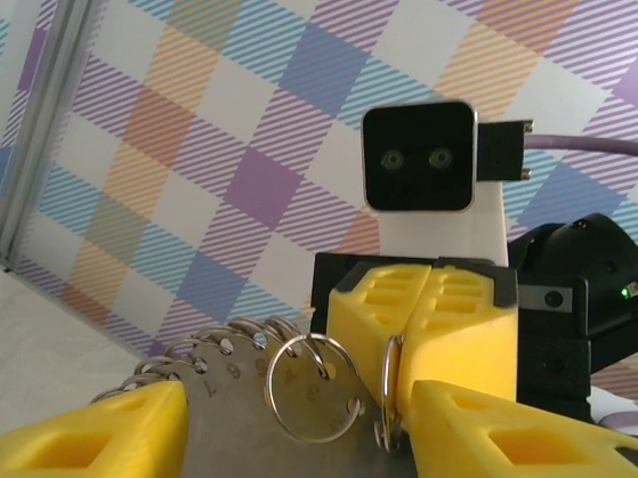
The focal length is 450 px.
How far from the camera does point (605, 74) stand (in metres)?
0.518

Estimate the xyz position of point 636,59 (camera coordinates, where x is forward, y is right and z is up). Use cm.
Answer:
(50.9, 35.0, 19.8)

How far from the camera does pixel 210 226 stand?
2.136 ft

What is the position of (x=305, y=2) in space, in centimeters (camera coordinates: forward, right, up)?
(55.1, -1.7, 29.4)

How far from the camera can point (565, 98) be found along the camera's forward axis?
53.1 centimetres

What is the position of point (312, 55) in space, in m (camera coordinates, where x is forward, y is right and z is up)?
(0.567, -0.009, 0.234)

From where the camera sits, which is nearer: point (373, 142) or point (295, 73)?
point (373, 142)

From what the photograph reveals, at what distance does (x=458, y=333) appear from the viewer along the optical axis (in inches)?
3.98

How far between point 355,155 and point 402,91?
97 millimetres

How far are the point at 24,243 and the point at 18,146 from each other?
0.171m

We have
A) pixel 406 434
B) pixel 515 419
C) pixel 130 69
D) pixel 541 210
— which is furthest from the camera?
pixel 130 69

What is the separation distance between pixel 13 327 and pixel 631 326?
65.6 cm

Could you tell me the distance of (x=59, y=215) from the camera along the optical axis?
689mm

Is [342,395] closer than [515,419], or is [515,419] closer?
[515,419]

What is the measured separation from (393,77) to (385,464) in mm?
523

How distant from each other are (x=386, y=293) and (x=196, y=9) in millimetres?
578

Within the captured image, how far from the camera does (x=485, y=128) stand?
16.5cm

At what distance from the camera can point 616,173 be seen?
1.784 ft

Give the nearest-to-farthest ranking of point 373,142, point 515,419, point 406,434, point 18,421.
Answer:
point 515,419 < point 406,434 < point 373,142 < point 18,421

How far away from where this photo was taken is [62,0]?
0.568 m

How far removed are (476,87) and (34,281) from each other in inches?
29.05

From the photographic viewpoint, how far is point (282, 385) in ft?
0.360

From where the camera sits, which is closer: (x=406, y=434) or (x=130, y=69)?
(x=406, y=434)
